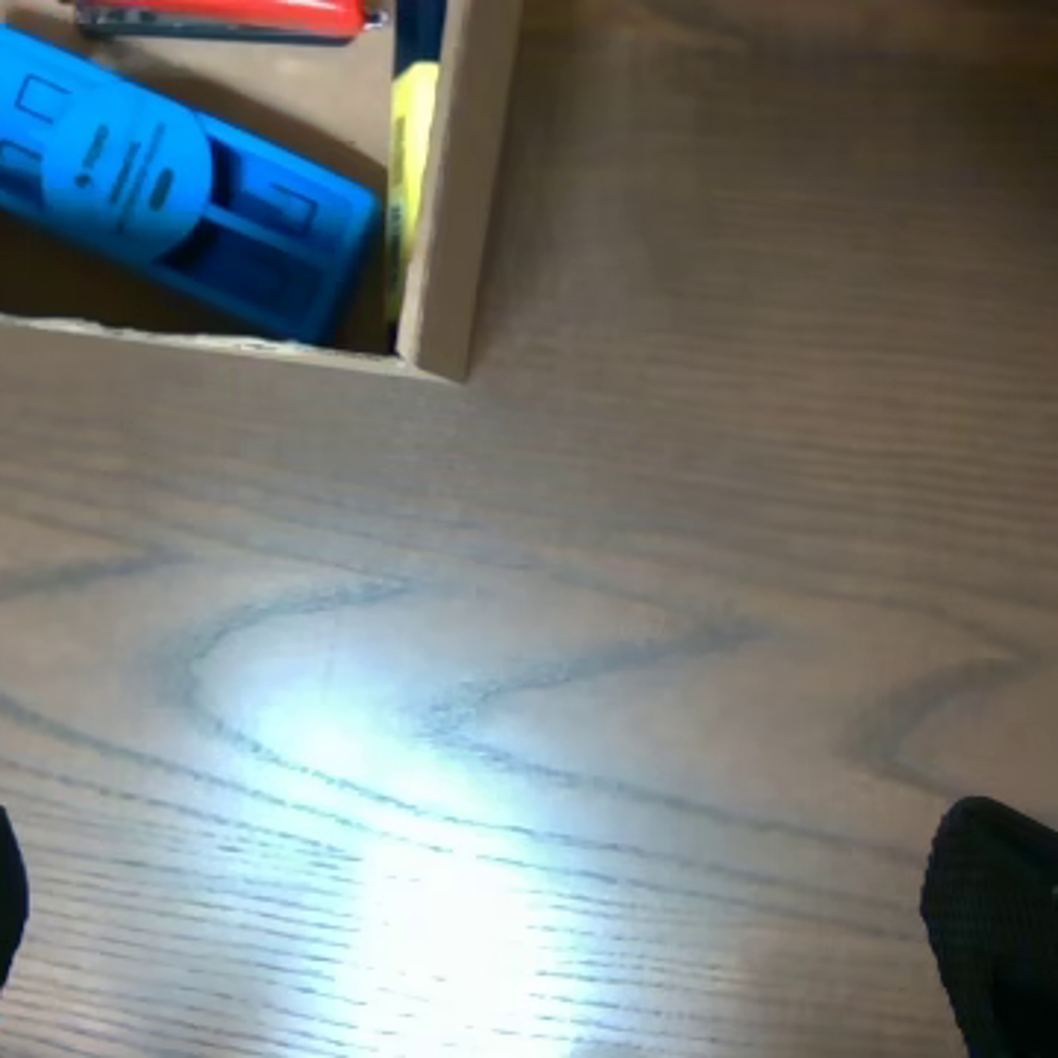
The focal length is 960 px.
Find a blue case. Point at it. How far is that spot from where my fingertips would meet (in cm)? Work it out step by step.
Where the fingertips would meet: at (465, 875), depth ≈ 9.5 cm
Blue case: at (166, 189), depth ≈ 28.5 cm
Forward = object depth - fingertip depth = 28.5 - 9.5 = 19.0 cm
Right of the fingertips ≈ -9.0 cm
Down from the fingertips ≈ -13.6 cm
Distance = √(forward² + right² + down²) = √(19.0² + (-9.0)² + (-13.6)²) = 25.0 cm
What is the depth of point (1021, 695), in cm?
30.3
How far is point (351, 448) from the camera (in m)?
0.317
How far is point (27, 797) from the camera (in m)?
0.343
